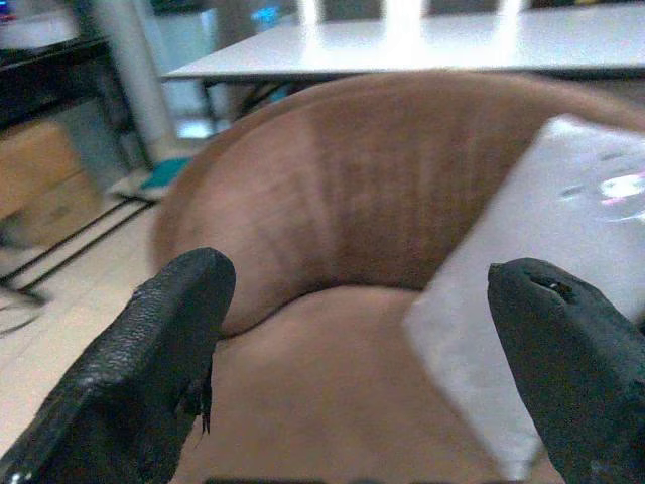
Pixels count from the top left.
| the point at column 159, row 455 depth estimate | 6.8 centimeters. |
| range the point at column 341, row 203 to the point at column 587, row 469 | 69.1 centimeters. |
| closest between the point at column 338, row 269 and the point at column 154, row 347 | The point at column 154, row 347. |
| the point at column 587, row 469/the point at column 341, row 203 closer to camera | The point at column 587, row 469. |
| the point at column 154, row 347 distance from the point at column 590, row 192 | 50.7 centimeters. |
